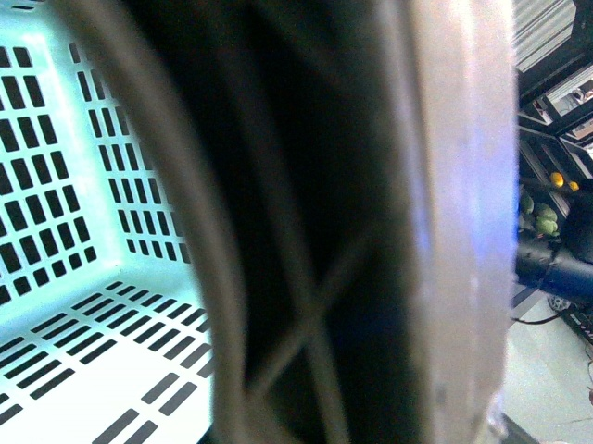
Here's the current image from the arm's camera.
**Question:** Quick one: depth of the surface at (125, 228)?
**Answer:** 32.6 centimetres.

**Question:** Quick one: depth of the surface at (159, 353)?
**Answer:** 25.3 centimetres.

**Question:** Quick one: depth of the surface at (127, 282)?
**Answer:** 31.8 centimetres.

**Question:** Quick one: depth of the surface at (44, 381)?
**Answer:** 22.7 centimetres.

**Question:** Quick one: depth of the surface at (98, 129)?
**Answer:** 29.1 centimetres.

